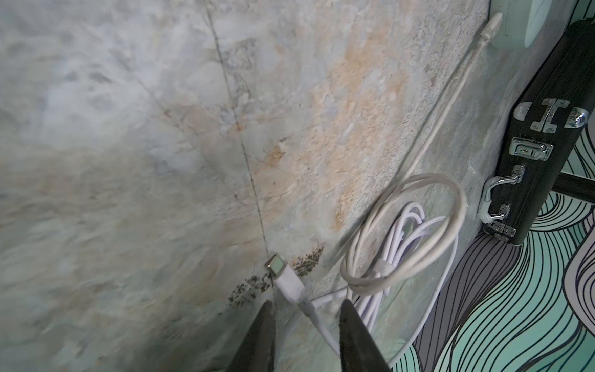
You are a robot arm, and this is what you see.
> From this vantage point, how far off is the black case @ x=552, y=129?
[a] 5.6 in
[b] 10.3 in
b
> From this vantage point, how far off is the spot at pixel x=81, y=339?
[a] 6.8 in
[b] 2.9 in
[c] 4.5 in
b
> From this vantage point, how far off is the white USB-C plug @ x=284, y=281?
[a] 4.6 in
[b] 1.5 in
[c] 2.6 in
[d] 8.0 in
a
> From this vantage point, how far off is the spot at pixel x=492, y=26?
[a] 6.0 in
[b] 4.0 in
a
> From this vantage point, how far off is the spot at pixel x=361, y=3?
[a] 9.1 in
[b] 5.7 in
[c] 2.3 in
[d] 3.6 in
d
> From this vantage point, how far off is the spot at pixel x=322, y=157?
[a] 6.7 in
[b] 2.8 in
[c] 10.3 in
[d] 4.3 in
d
